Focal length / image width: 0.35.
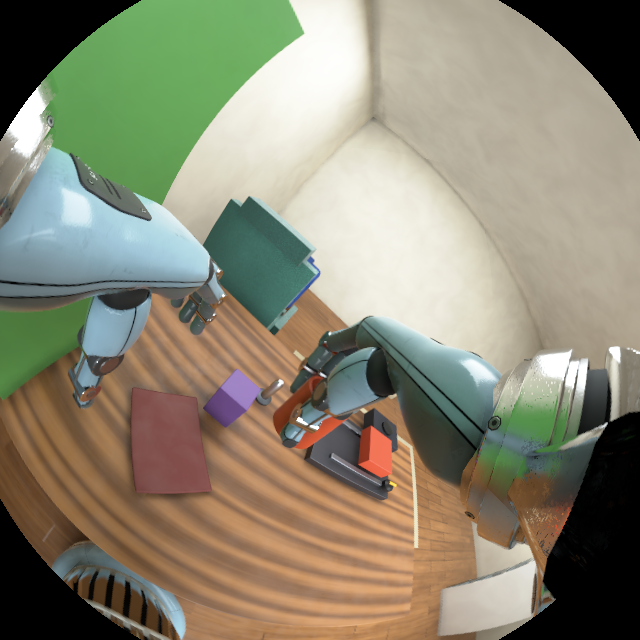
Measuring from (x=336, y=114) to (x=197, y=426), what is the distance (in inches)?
106.76

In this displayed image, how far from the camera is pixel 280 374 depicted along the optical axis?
1.948 ft

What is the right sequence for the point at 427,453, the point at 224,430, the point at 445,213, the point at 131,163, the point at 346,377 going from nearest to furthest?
the point at 427,453
the point at 346,377
the point at 131,163
the point at 224,430
the point at 445,213

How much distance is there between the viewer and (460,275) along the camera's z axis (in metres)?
2.73

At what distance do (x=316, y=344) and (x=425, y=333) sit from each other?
187.1 centimetres

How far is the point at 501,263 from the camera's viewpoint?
8.168 ft

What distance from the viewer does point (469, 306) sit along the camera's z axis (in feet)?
9.38

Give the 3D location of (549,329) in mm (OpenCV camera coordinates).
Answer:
(3657, 151, 2147)

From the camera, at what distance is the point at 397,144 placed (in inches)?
87.77

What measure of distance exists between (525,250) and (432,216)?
1.35m

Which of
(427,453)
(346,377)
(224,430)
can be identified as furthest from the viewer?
(224,430)

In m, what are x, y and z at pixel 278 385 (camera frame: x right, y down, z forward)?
(-0.089, 0.140, 0.454)

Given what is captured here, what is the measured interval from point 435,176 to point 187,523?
358.4 centimetres

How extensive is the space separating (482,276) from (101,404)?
3789 millimetres

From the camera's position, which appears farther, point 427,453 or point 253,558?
point 253,558

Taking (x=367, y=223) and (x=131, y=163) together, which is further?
(x=367, y=223)

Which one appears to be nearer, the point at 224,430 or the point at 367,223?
the point at 224,430

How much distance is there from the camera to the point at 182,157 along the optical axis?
19.6 cm

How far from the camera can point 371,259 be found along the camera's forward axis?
2.95 m

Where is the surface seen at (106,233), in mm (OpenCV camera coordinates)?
(-62, -25, 39)

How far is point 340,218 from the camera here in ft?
9.24

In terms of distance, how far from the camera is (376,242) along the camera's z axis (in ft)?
9.33

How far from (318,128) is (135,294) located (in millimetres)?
2542
